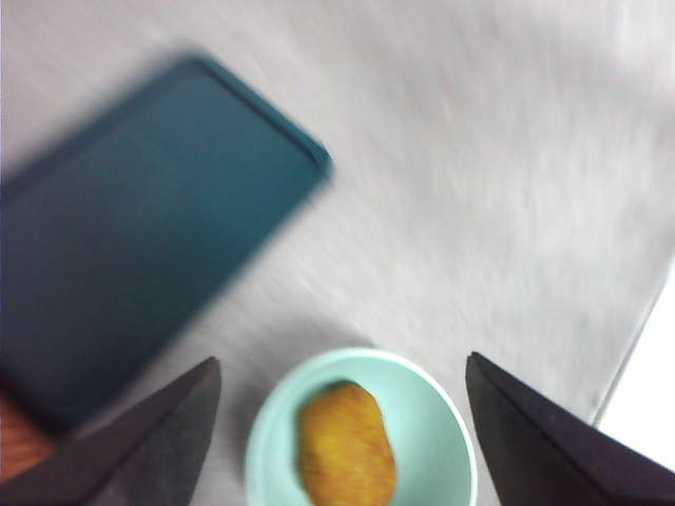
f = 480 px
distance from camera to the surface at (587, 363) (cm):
35.9
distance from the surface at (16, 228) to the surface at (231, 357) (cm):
16.7
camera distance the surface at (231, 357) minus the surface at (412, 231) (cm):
-6.2
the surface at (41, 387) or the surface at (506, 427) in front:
surface at (506, 427)
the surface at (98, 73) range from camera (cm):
38.0
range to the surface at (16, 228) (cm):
31.8
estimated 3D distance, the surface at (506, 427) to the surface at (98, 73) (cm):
40.4
